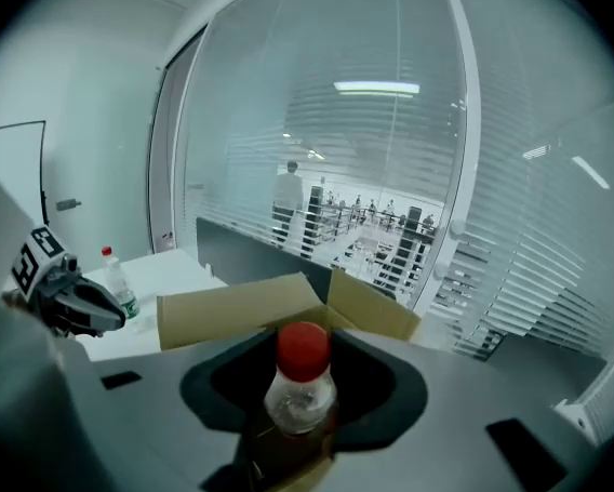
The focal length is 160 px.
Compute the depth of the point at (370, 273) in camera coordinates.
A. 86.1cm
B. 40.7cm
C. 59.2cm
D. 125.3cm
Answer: B. 40.7cm
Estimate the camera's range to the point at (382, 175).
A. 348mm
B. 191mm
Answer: A. 348mm
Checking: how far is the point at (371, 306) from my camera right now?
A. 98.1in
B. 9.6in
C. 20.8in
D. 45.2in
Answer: B. 9.6in
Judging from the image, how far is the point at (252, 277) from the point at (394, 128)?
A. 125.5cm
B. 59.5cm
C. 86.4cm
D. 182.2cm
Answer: B. 59.5cm
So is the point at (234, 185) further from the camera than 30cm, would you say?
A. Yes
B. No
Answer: A. Yes
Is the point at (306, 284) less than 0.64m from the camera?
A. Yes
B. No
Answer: A. Yes
